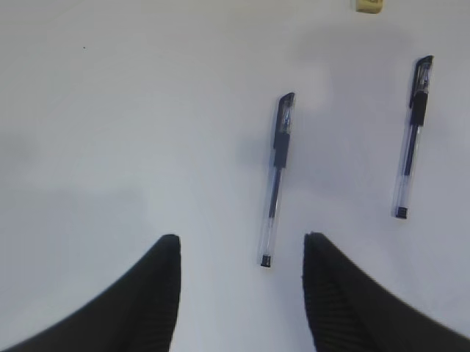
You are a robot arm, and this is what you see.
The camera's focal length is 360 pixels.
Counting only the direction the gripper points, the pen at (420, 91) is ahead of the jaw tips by 22.4 cm.
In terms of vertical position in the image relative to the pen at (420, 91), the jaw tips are further down.
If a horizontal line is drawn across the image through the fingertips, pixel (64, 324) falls below it.
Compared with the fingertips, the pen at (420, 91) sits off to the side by 16.0 cm to the right.
